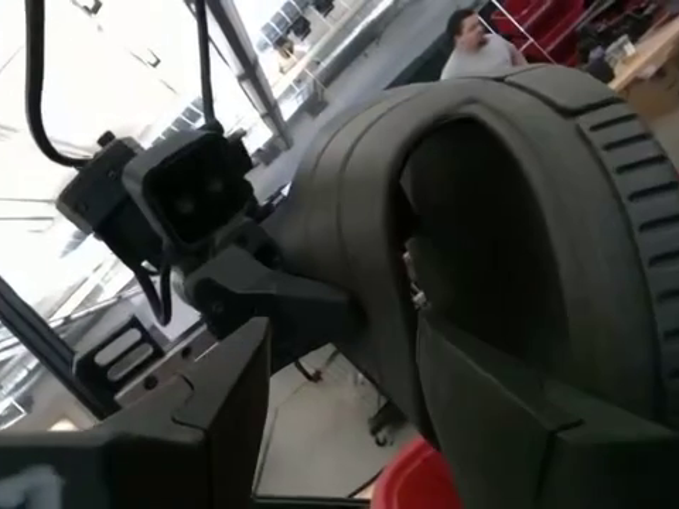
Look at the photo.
Would the gripper's fingertips need to travel more than 4cm in a straight line to reach the ribbed strap at pixel (637, 212)?
yes

Direction to move the sole at pixel (661, 233) so it's aligned with the gripper (right/left, image frame)?
left

Considering only vertical motion in the image, which direction moves the gripper away from the sole at pixel (661, 233)?
down

